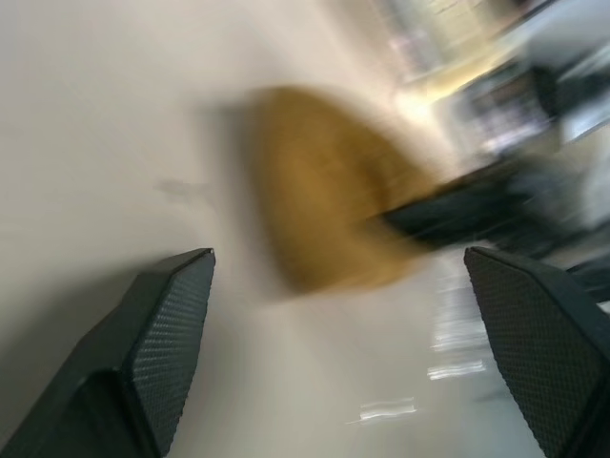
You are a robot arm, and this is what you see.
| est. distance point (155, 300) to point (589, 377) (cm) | 7 |
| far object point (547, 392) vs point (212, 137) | point (212, 137) |
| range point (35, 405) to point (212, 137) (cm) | 10 |
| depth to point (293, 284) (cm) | 13 |
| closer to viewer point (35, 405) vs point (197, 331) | point (35, 405) |
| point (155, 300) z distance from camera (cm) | 7 |
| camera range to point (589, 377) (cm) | 6 |
